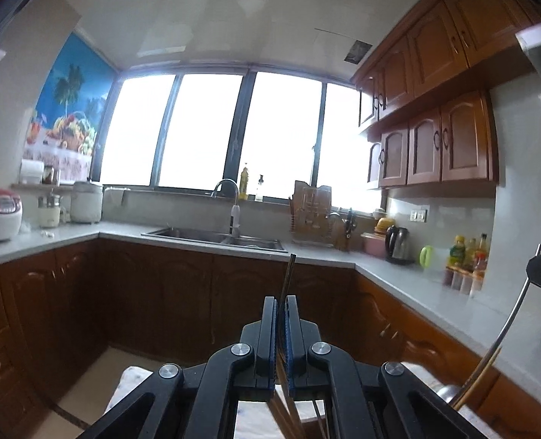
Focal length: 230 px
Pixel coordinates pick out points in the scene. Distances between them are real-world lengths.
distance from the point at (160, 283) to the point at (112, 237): 36 centimetres
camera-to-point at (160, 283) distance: 104 centimetres
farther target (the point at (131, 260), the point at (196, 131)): the point at (196, 131)
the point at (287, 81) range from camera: 166 centimetres
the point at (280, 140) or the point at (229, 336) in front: the point at (229, 336)
